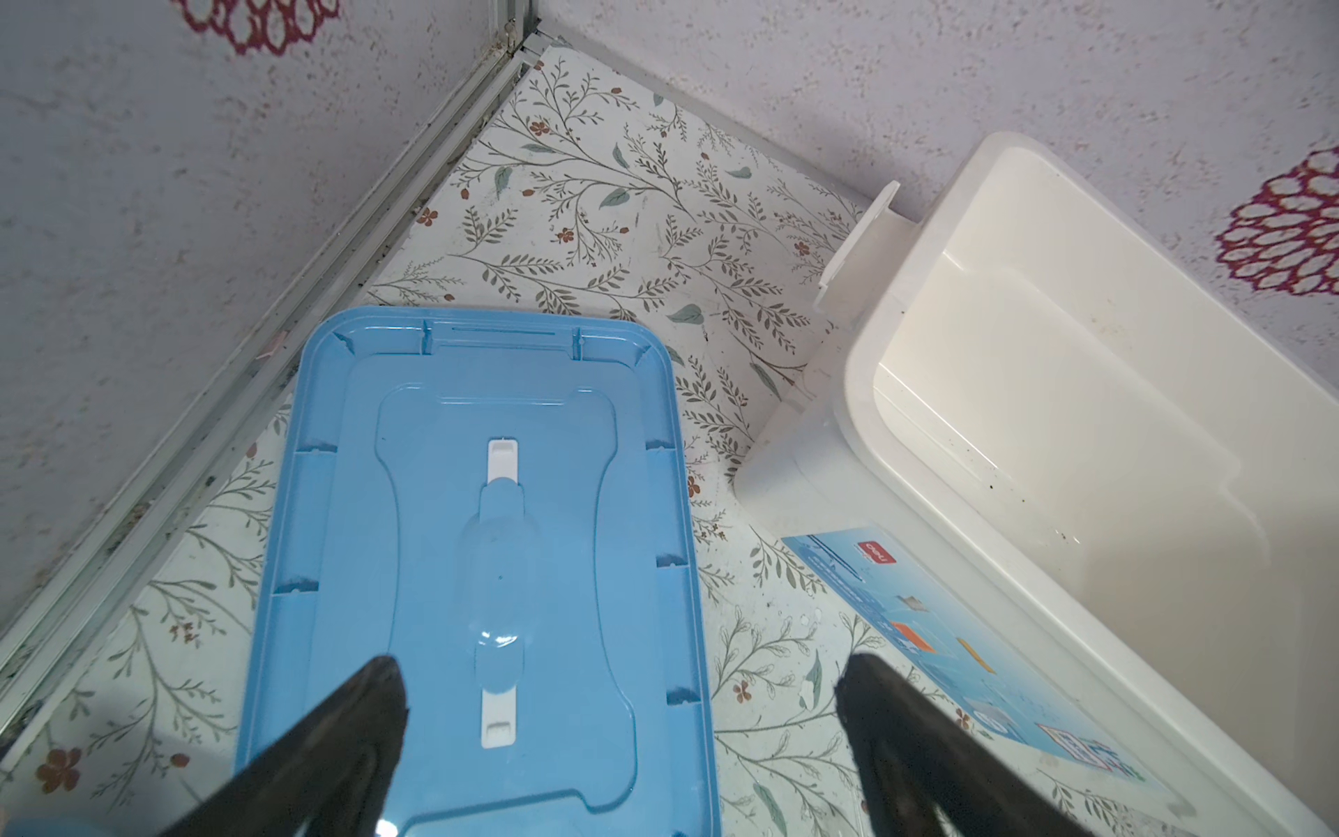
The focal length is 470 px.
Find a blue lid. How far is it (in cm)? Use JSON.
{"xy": [481, 536], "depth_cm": 29.1}
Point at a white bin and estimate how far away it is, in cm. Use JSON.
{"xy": [1039, 411], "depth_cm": 35.0}
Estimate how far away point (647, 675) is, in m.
0.287
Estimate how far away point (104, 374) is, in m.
0.265
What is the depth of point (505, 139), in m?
0.403
